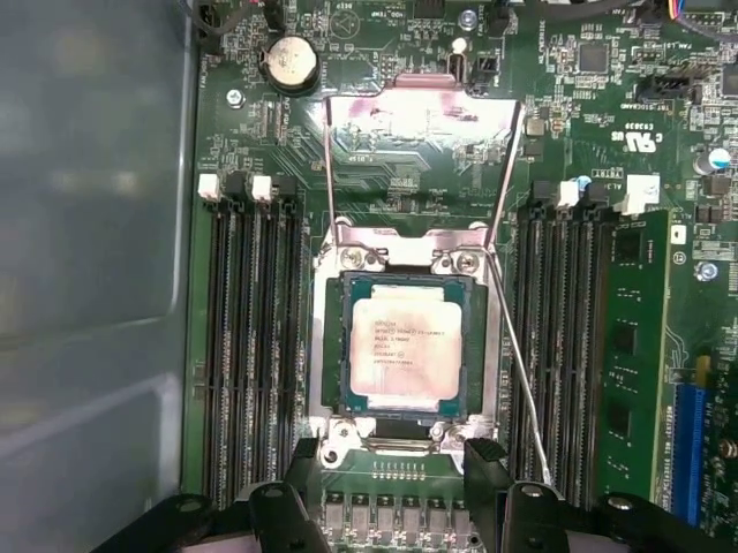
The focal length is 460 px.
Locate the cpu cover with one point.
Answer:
(422, 116)

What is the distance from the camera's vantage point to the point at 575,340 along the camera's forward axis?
0.183m

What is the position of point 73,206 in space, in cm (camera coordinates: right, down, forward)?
(-7.9, -2.0, 12.2)

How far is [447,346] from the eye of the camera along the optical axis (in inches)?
7.05

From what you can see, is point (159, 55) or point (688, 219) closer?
point (159, 55)

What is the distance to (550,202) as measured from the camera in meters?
0.174

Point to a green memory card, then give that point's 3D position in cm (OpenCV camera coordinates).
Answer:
[634,346], at (9.6, 2.3, 16.2)

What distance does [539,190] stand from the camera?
168 mm

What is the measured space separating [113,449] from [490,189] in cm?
16.7

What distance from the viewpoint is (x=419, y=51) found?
18.8 centimetres

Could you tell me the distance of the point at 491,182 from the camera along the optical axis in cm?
18.7

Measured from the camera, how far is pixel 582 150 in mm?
186

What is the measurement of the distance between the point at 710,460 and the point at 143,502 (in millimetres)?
214

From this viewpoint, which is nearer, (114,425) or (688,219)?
(114,425)

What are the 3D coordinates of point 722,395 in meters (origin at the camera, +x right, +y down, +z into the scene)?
(0.130, 0.042, 0.165)

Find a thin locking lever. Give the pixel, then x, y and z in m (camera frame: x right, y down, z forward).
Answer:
(519, 369), at (0.062, 0.035, 0.184)

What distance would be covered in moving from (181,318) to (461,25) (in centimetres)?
16.7

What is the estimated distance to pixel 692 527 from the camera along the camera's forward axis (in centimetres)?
9.6

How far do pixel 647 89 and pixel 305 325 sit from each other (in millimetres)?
166
